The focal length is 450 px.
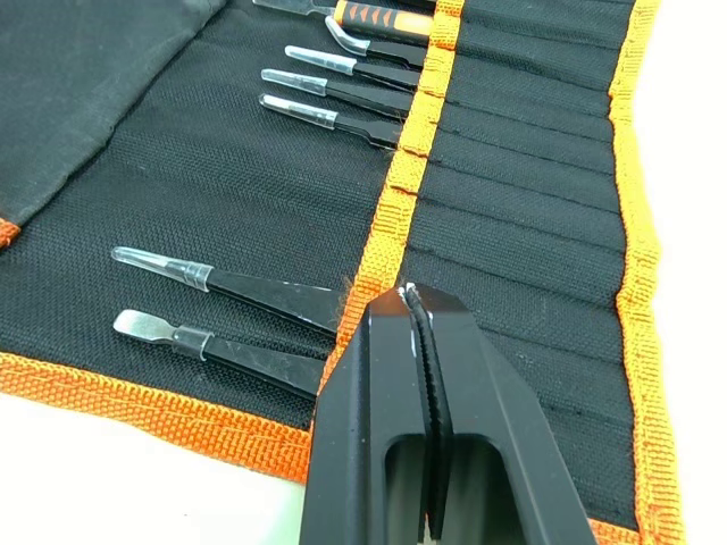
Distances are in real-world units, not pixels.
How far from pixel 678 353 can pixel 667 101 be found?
10.8cm

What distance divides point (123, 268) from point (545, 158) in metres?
0.13

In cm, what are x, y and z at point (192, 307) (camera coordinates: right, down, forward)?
(-4.4, 1.0, 11.3)

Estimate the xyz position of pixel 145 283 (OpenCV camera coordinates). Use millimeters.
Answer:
(-56, 4, 115)

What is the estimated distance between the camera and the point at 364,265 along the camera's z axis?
4.77 inches

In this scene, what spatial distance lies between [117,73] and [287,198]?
8.1cm

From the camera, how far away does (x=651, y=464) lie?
0.10 meters

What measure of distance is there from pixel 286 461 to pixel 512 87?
0.15 metres

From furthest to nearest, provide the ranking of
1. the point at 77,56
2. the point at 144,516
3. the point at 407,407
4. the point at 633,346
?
the point at 77,56, the point at 633,346, the point at 144,516, the point at 407,407

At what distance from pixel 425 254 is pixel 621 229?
2.45 inches

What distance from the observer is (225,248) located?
0.12 meters

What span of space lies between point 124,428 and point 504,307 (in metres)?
0.10

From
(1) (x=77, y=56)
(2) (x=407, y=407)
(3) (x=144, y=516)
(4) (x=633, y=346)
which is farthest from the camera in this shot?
(1) (x=77, y=56)

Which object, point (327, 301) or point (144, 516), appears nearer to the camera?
point (144, 516)

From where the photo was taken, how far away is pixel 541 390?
0.11 m

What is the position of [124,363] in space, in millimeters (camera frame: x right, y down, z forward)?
(-57, 22, 105)

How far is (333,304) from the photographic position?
113 millimetres

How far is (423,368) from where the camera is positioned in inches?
2.68

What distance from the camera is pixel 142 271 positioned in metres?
0.12

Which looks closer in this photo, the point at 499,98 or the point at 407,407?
the point at 407,407

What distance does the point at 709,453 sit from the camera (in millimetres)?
102

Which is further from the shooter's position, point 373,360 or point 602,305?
point 602,305

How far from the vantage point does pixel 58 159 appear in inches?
5.19
